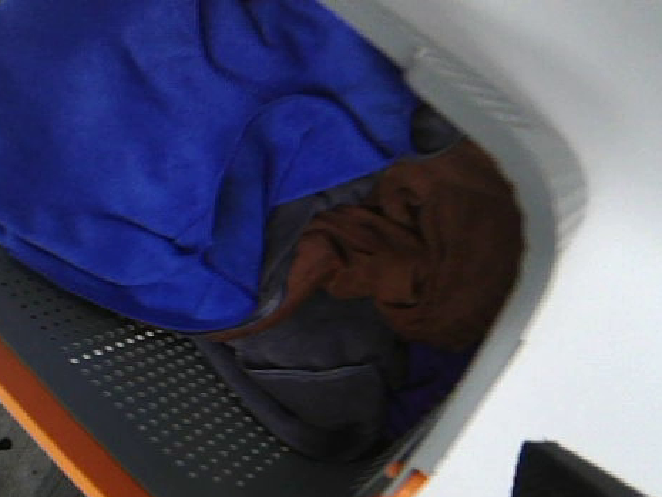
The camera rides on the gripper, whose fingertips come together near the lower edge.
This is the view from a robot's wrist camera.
What is the distance that the fingertips are from the brown cloth at <427, 242>? Give it in millimeters.

300 mm

The gripper must shift which way to line up with the grey cloth at <326, 385>, left or right?

right

how far is the grey cloth at <326, 385> in front of gripper along the direction its pointing
Give it in millimeters.

262 mm

